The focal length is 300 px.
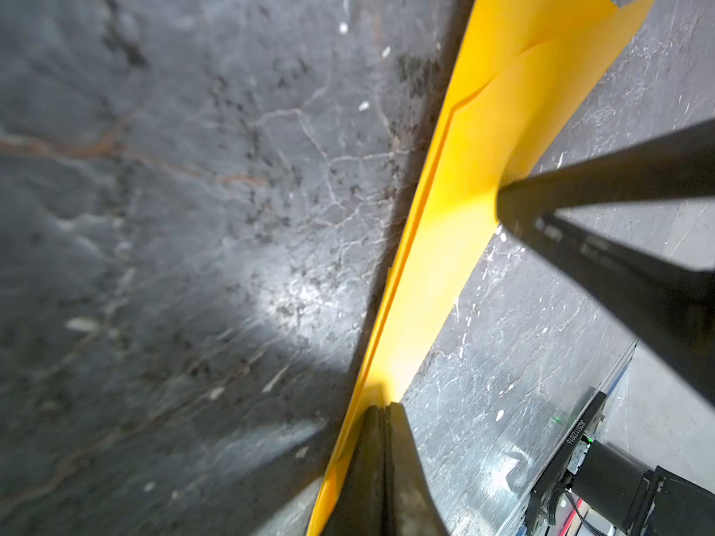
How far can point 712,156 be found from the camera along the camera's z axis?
0.174 ft

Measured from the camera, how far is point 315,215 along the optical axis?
2.54 inches

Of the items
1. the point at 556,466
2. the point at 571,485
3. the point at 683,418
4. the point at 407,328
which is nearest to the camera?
the point at 407,328

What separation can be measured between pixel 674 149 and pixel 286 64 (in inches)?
3.38

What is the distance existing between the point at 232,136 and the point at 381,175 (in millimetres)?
33

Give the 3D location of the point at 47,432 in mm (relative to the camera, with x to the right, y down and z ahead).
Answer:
(-46, 23, 51)

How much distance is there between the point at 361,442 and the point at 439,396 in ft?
0.177

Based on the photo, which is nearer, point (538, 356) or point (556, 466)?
point (538, 356)

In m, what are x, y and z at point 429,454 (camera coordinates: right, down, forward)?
(0.032, 0.076, 0.132)

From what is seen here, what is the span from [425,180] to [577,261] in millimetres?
55

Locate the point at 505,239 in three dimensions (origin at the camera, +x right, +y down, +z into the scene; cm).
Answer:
(6.0, -1.1, 11.5)

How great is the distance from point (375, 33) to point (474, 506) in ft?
0.791

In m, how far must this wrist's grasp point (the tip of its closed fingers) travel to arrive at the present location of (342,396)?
0.020

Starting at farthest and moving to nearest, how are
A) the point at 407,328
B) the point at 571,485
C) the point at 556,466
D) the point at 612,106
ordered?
the point at 571,485 > the point at 556,466 > the point at 612,106 > the point at 407,328

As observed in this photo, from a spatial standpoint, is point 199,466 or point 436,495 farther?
point 436,495

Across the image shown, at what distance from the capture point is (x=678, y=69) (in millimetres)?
194

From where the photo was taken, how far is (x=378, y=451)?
0.074 m

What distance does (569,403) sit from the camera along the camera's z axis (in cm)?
29.2

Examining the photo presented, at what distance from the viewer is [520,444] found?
0.219 meters

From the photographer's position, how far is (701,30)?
0.203m

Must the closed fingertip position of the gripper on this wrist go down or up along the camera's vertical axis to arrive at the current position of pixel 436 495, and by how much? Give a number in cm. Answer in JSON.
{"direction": "down", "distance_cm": 5.8}

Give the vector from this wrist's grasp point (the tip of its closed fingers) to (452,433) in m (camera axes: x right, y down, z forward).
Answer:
(0.036, 0.025, 0.043)

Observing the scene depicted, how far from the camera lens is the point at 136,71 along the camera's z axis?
4.3cm

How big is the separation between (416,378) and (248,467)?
0.057 meters

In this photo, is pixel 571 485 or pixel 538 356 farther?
pixel 571 485

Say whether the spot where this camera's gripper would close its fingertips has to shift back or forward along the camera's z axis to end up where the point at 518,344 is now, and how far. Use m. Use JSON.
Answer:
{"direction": "forward", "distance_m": 0.061}

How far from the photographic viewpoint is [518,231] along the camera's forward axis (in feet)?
0.326
